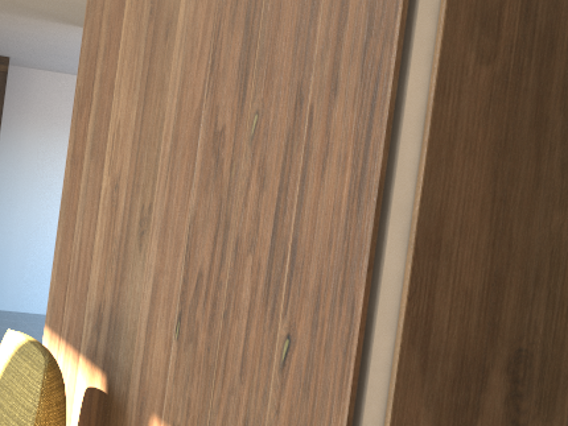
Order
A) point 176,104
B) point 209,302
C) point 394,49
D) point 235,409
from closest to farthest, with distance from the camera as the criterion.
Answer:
point 394,49 < point 235,409 < point 209,302 < point 176,104

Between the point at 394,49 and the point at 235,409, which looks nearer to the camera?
the point at 394,49

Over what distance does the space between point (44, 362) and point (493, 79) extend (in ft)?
4.74

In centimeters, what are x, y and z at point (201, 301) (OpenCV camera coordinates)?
(-17, 18, 242)

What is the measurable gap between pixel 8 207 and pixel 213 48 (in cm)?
1051

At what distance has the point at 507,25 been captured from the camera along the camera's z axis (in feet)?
5.87

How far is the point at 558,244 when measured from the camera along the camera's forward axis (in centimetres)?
184

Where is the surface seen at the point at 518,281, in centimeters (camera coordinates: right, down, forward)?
(35, 10, 182)

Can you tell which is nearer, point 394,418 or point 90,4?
point 394,418

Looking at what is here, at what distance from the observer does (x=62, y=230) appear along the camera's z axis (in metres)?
3.85

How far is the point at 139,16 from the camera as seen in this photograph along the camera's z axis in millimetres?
3211

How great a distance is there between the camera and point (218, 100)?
247cm

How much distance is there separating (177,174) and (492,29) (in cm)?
108

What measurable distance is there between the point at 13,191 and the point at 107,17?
9397 millimetres

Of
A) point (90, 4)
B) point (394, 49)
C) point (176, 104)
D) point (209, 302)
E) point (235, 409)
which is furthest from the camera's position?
point (90, 4)

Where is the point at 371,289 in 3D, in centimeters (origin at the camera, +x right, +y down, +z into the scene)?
(13, 11, 178)

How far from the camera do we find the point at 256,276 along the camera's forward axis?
7.03 ft

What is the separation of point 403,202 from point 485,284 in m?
0.18

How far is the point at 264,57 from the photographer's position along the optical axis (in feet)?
7.36

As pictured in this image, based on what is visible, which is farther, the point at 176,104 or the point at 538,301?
the point at 176,104

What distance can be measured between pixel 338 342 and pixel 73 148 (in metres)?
2.23

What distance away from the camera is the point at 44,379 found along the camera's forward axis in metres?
2.74

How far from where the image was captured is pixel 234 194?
231 cm
